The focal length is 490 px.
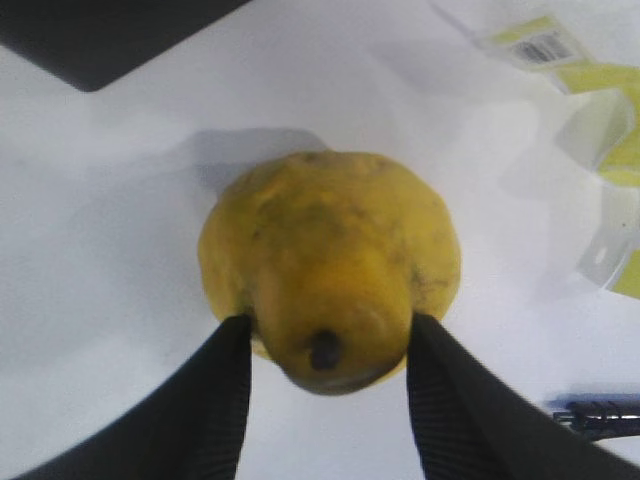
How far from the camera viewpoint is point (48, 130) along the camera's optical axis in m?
0.155

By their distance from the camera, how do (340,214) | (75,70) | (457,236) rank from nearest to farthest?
(340,214)
(75,70)
(457,236)

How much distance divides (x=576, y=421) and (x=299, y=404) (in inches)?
4.40

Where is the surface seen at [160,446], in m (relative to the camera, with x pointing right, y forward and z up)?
(-0.022, 0.069, -0.031)

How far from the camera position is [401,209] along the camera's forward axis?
12.3 centimetres

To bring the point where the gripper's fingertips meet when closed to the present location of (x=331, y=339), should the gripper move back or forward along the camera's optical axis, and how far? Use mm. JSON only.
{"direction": "back", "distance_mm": 27}

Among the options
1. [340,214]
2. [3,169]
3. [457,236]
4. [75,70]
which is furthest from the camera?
[457,236]

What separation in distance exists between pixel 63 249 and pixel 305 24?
0.355 feet

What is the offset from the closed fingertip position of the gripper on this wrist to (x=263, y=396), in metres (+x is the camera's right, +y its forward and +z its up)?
(-0.023, 0.057, -0.031)

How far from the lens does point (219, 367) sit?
93mm

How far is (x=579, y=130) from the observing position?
0.628ft

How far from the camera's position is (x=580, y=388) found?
8.02 inches

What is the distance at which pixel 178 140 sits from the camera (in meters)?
0.162

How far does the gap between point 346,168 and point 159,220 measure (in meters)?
0.072

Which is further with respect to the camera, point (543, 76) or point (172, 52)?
point (543, 76)

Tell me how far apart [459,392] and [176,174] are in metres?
0.116

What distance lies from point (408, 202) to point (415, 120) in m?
0.061

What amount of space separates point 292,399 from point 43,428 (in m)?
0.083

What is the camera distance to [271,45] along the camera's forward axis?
0.542 ft

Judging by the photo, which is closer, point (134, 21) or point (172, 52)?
point (134, 21)

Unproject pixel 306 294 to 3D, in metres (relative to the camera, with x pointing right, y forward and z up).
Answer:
(-0.003, 0.094, -0.014)

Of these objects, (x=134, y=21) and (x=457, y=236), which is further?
(x=457, y=236)

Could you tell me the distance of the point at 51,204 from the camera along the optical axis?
0.157 meters

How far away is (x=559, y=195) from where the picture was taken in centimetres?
19.3

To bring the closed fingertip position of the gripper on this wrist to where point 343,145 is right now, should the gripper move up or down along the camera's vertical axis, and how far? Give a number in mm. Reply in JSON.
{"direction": "up", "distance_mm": 59}

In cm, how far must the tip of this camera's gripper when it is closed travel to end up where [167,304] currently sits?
7.2

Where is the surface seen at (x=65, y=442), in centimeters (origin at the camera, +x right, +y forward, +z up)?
(-8.5, 16.5, -7.3)
